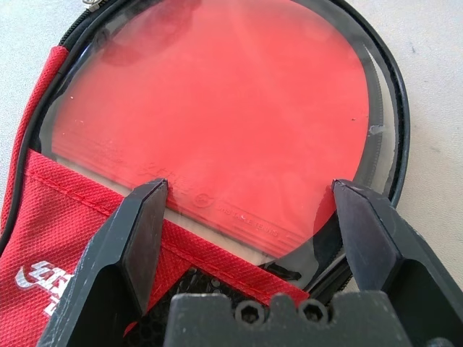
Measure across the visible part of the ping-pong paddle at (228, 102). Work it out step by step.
True span ≈ 14.8 cm
Edge pixels: (108, 46), (358, 164)
Apparent span = √((358 − 108)² + (164 − 46)²) = 276 px
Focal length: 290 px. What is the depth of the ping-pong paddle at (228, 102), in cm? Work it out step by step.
Depth = focal length × true span ÷ apparent span = 290 × 14.8 ÷ 276 = 15.6 cm
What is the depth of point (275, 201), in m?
0.132
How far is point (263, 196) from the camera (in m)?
0.132
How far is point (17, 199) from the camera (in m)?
0.123
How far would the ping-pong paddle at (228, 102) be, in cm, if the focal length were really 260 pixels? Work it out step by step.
Depth = focal length × true span ÷ apparent span = 260 × 14.8 ÷ 276 = 13.9 cm
